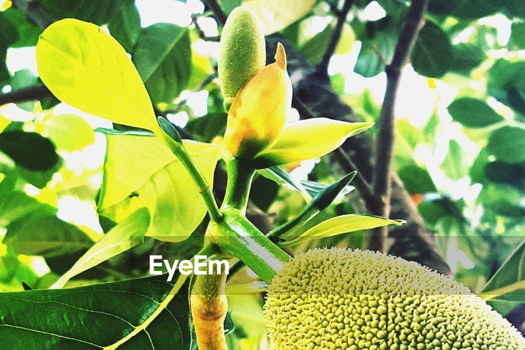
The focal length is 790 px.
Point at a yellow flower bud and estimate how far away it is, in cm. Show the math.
Pixel: (260, 110)
Opposite edges: (238, 157), (286, 52)
Size in the image = sqrt((286 - 238)**2 + (157 - 52)**2) = 115 px
Actual size ~ 4.1 cm
Depth = focal length * actual size / size in the image = 790 * 4.1 / 115 = 28.2 cm
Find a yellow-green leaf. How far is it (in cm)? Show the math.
Pixel: (342, 227)
Opposite edges: (281, 243), (402, 221)
Size in the image = sqrt((402 - 281)**2 + (243 - 221)**2) = 123 px
Actual size ~ 4.9 cm
Depth = focal length * actual size / size in the image = 790 * 4.9 / 123 = 31.5 cm
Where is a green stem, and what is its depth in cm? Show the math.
Pixel: (194, 176)
Opposite edges: (163, 133), (221, 219)
Size in the image = sqrt((221 - 163)**2 + (219 - 133)**2) = 104 px
Actual size ~ 3.8 cm
Depth = focal length * actual size / size in the image = 790 * 3.8 / 104 = 28.9 cm
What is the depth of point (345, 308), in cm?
27.5
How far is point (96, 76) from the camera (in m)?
0.280
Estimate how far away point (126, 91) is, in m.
0.283
